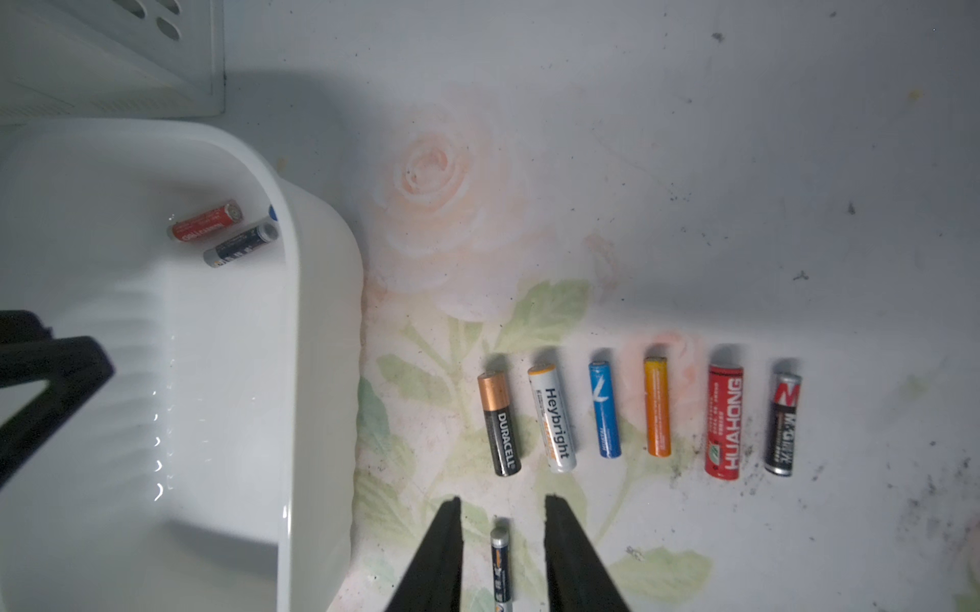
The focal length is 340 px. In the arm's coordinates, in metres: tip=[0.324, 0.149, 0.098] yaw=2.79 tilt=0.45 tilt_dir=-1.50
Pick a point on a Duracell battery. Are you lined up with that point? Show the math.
Duracell battery: pixel (495, 396)
Where the gripper would land: (526, 409)
Gap right in the image ≈ -0.014 m
Gap up in the image ≈ 0.009 m
Image right, in the arm's axes = (cos(yaw), sin(yaw)) = (cos(2.79), sin(2.79)) = (-0.939, 0.344)
Image up, in the arm's axes = (-sin(yaw), cos(yaw)) = (-0.344, -0.939)
Move = gap right × image right + gap up × image up = -0.014 × (-0.939, 0.344) + 0.009 × (-0.344, -0.939) = (0.010, -0.013) m
Target = tip + move = (0.324, 0.149) + (0.010, -0.013) = (0.334, 0.136) m
Length of the move = √(0.010² + (-0.013)²) = 0.016 m
Lined up (within 0.02 m)? 0.016 < 0.02, so yes
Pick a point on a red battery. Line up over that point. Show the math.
Red battery: pixel (723, 453)
Where the gripper would land: (526, 409)
Gap right in the image ≈ 0.089 m
Gap up in the image ≈ -0.010 m
Image right, in the arm's axes = (cos(yaw), sin(yaw)) = (cos(2.79), sin(2.79)) = (-0.939, 0.344)
Image up, in the arm's axes = (-sin(yaw), cos(yaw)) = (-0.344, -0.939)
Move = gap right × image right + gap up × image up = 0.089 × (-0.939, 0.344) + (-0.010) × (-0.344, -0.939) = (-0.080, 0.040) m
Target = tip + move = (0.324, 0.149) + (-0.080, 0.040) = (0.244, 0.189) m
Length of the move = √((-0.080)² + 0.040²) = 0.089 m
Already lined up (within 0.02 m)? 0.089 ≥ 0.02, so no
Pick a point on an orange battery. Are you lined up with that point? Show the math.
Orange battery: pixel (655, 364)
Where the gripper would land: (526, 409)
Gap right in the image ≈ 0.060 m
Gap up in the image ≈ 0.026 m
Image right, in the arm's axes = (cos(yaw), sin(yaw)) = (cos(2.79), sin(2.79)) = (-0.939, 0.344)
Image up, in the arm's axes = (-sin(yaw), cos(yaw)) = (-0.344, -0.939)
Move = gap right × image right + gap up × image up = 0.060 × (-0.939, 0.344) + 0.026 × (-0.344, -0.939) = (-0.065, -0.004) m
Target = tip + move = (0.324, 0.149) + (-0.065, -0.004) = (0.259, 0.145) m
Length of the move = √((-0.065)² + (-0.004)²) = 0.065 m
Lined up (within 0.02 m)? 0.065 ≥ 0.02, so no
